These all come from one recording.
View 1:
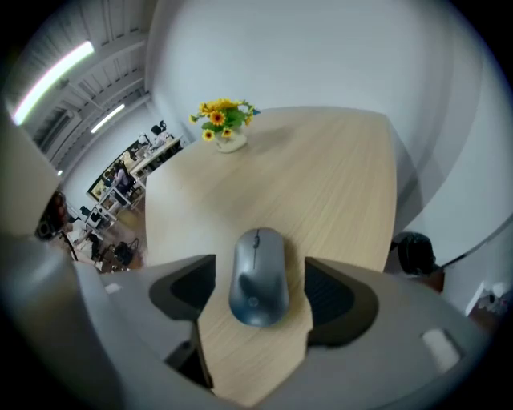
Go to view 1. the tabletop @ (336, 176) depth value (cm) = 19.5
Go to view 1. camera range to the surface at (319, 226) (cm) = 14.8
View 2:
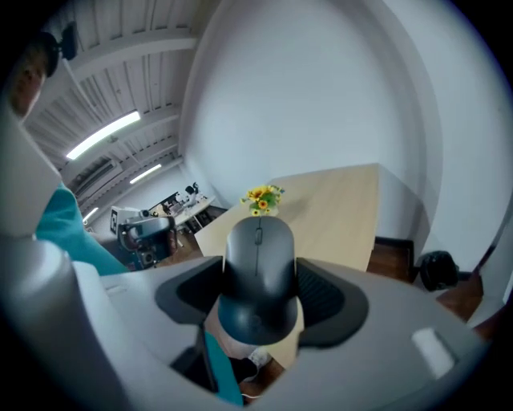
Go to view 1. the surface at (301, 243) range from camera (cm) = 14.1
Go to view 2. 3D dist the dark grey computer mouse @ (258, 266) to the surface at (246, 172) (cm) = 171.0
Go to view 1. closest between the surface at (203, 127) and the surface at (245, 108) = surface at (203, 127)
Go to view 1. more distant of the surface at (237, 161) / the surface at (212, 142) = surface at (212, 142)
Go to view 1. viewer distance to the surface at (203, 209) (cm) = 23.9
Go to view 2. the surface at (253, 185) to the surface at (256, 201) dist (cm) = 128.8
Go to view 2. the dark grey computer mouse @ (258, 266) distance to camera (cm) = 7.7
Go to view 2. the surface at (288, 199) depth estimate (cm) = 72.0
